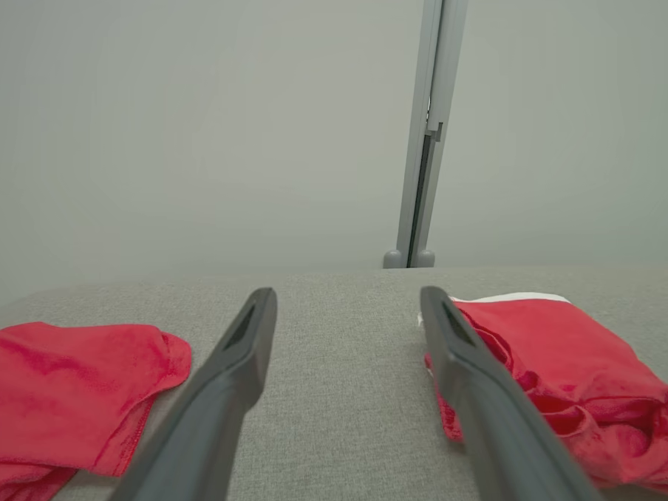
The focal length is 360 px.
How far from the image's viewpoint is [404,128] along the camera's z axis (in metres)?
0.678

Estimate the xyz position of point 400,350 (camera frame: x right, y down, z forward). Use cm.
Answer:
(5.6, 8.4, 29.7)

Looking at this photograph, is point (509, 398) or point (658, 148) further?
point (658, 148)

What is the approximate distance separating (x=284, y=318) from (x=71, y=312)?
0.715 ft

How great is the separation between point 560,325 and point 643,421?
0.084 metres

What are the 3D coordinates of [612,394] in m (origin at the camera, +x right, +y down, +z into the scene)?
(0.153, 0.079, 0.182)

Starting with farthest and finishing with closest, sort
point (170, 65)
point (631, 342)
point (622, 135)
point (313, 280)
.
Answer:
point (622, 135) → point (170, 65) → point (313, 280) → point (631, 342)

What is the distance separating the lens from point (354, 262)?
792 millimetres

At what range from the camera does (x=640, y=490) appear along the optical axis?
0.186 metres

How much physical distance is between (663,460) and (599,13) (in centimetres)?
74.6

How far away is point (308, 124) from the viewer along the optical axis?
2.172ft

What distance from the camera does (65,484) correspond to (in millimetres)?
200

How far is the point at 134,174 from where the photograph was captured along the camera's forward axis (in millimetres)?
676

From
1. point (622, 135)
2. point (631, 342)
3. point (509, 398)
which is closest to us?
point (509, 398)

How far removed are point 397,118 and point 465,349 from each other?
652 mm

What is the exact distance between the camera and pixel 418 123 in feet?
2.225

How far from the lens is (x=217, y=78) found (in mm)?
621

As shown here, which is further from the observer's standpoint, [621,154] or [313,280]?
[621,154]

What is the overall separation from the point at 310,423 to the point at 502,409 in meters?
0.197

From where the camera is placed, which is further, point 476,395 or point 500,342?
point 500,342

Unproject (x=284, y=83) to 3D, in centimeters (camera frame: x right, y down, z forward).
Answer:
(-8.1, -28.0, 63.1)

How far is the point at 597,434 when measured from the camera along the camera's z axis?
16.0 cm

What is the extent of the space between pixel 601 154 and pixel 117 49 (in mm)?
905
